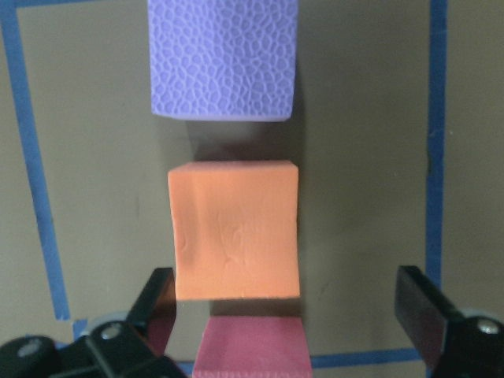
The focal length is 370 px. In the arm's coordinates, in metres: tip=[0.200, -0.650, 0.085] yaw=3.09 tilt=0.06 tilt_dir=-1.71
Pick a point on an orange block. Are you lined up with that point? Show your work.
Orange block: at (235, 208)
Where the gripper would land: (283, 269)
Offset right in the picture ≈ -0.021 m
Offset up in the picture ≈ 0.029 m
Picture right, in the arm's axes = (cos(yaw), sin(yaw)) = (cos(3.09), sin(3.09)) = (-0.999, 0.052)
Picture up, in the arm's axes = (-sin(yaw), cos(yaw)) = (-0.052, -0.999)
Move = offset right × picture right + offset up × picture up = -0.021 × (-0.999, 0.052) + 0.029 × (-0.052, -0.999) = (0.019, -0.030) m
Target = tip + move = (0.200, -0.650) + (0.019, -0.030) = (0.219, -0.680) m
Length of the move = √(0.019² + (-0.030)²) = 0.036 m
Lined up (within 0.02 m)? 0.036 ≥ 0.02, so no
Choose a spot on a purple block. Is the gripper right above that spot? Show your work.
Purple block: at (223, 54)
Where the gripper would land: (283, 269)
Offset right in the picture ≈ -0.024 m
Offset up in the picture ≈ 0.093 m
Picture right, in the arm's axes = (cos(yaw), sin(yaw)) = (cos(3.09), sin(3.09)) = (-0.999, 0.052)
Picture up, in the arm's axes = (-sin(yaw), cos(yaw)) = (-0.052, -0.999)
Move = offset right × picture right + offset up × picture up = -0.024 × (-0.999, 0.052) + 0.093 × (-0.052, -0.999) = (0.019, -0.094) m
Target = tip + move = (0.200, -0.650) + (0.019, -0.094) = (0.219, -0.744) m
Length of the move = √(0.019² + (-0.094)²) = 0.096 m
Lined up (within 0.02 m)? 0.096 ≥ 0.02, so no
